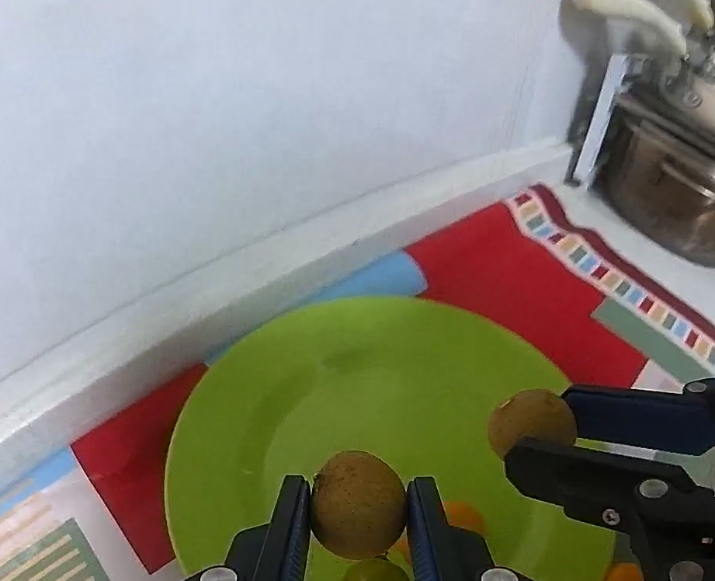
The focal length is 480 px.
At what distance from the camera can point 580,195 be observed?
0.481 metres

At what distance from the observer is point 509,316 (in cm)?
31.4

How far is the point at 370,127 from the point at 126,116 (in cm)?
14.7

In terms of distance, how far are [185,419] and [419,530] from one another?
0.155m

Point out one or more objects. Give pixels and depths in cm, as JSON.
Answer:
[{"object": "lime green plate", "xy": [364, 356], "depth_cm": 26.5}, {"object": "brown round fruit", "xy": [360, 503], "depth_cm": 10.4}]

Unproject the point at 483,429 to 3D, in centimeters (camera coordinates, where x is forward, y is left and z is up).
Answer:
(23.9, -6.7, -7.2)

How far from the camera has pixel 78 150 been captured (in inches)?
6.32

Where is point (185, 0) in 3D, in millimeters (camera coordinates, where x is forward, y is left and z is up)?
(157, 67, 119)

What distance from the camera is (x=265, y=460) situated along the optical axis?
0.216 m

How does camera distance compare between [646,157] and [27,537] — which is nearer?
[27,537]

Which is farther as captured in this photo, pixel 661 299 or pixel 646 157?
pixel 646 157

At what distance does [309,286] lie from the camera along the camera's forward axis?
285 millimetres

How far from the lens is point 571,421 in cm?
13.3

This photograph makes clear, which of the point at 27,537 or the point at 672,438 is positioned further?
the point at 27,537

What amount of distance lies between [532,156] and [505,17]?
159mm

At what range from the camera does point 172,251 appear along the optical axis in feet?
0.727

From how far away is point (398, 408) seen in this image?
0.246m

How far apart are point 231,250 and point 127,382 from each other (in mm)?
88
